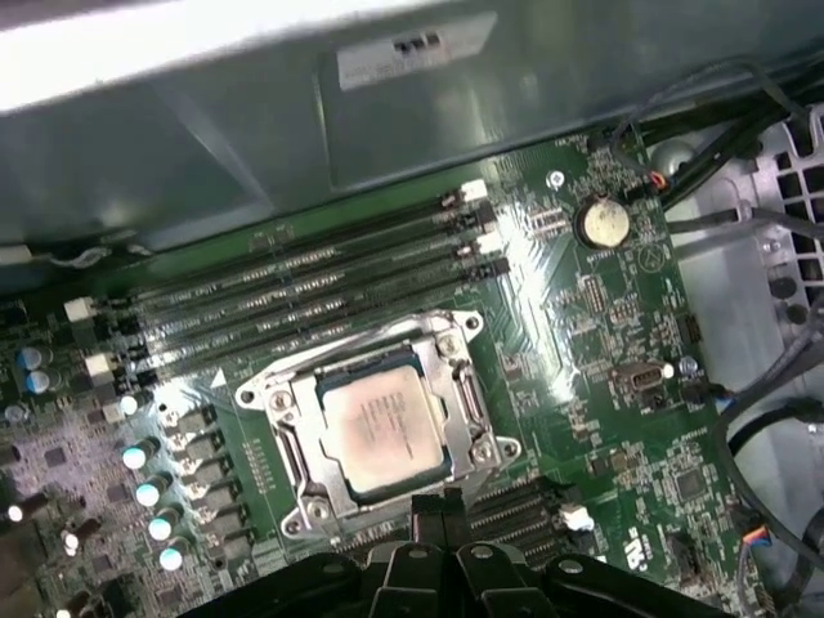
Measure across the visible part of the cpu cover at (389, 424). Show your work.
True size ≈ 8.3 cm
Edge pixels: (283, 460), (482, 393)
Apparent size = √((482 − 283)² + (460 − 393)²) = 210 px
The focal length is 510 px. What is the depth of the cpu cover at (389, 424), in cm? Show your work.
Depth = focal length × true size ÷ apparent size = 510 × 8.3 ÷ 210 = 20.2 cm
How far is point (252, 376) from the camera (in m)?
0.20
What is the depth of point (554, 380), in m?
0.22
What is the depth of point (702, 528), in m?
0.23
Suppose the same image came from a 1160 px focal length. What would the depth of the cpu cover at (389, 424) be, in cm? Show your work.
Depth = focal length × true size ÷ apparent size = 1160 × 8.3 ÷ 210 = 45.8 cm
